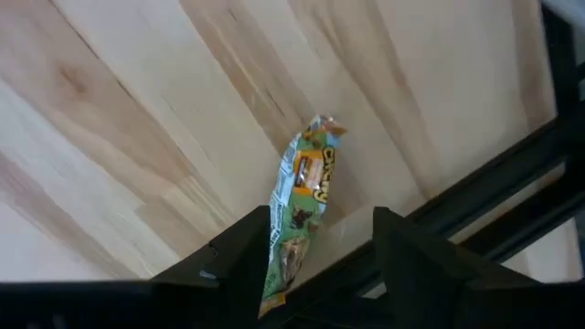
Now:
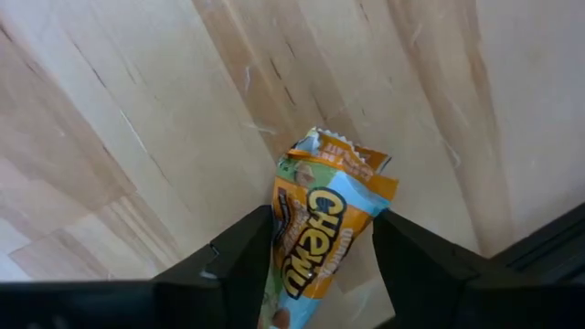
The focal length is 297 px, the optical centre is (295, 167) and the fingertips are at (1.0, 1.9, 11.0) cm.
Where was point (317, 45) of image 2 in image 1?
[290, 74]
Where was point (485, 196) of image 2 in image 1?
[419, 158]
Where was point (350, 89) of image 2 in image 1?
[317, 101]
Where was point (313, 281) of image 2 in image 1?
[310, 218]
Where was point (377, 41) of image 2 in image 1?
[330, 69]
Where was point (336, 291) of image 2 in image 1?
[324, 227]
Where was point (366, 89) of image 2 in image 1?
[327, 99]
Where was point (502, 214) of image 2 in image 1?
[434, 169]
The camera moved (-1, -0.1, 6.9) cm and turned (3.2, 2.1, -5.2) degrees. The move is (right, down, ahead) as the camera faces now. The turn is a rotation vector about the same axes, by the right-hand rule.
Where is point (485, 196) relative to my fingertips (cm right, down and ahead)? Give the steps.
Same point in image 1: (419, 158)
Lens distortion: small
With the camera's turn undone = (419, 158) rotated by (-3.2, -2.1, 5.2) degrees = (406, 185)
Shift in x = 406 − 485 = -79 px
Pixels from centre = 406 − 295 = 111 px
Depth = (focal length × move right − pixels from centre × move ahead) ÷ shift = (297 × (-1) − 111 × 6.9) ÷ (-79) = (-297 − 765.9) ÷ (-79) = -1062.9 ÷ (-79) = 13.5 cm
Right of the camera = (x − centre x) × depth ÷ focal length = (485 − 295) × 13.5 ÷ 297 = 8.6 cm
Down from the camera = (y − centre y) × depth ÷ focal length = (196 − 167) × 13.5 ÷ 297 = 1.3 cm
From the fingertips = (right, down, depth) − fingertips = (8.6, 1.3, 13.5) − (1.0, 1.9, 11.0) = (7.6, -0.6, 2.5) cm
Would closing now pinch that exact spot? no
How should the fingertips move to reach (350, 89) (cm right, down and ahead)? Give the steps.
Same point in image 1: (317, 101)
Lens distortion: small
With the camera's turn undone = (317, 101) rotated by (-3.2, -2.1, 5.2) degrees = (311, 120)
Shift in x = 311 − 350 = -39 px
Pixels from centre = 311 − 295 = 16 px
Depth = (focal length × move right − pixels from centre × move ahead) ÷ shift = (297 × (-1) − 16 × 6.9) ÷ (-39) = (-297 − 110.4) ÷ (-39) = -407.4 ÷ (-39) = 10.4 cm
Right of the camera = (x − centre x) × depth ÷ focal length = (350 − 295) × 10.4 ÷ 297 = 1.9 cm
Down from the camera = (y − centre y) × depth ÷ focal length = (89 − 167) × 10.4 ÷ 297 = -2.7 cm
From the fingertips = (right, down, depth) − fingertips = (1.9, -2.7, 10.4) − (1.0, 1.9, 11.0) = (0.9, -4.6, -0.6) cm
Would closing now pinch that exact spot? no
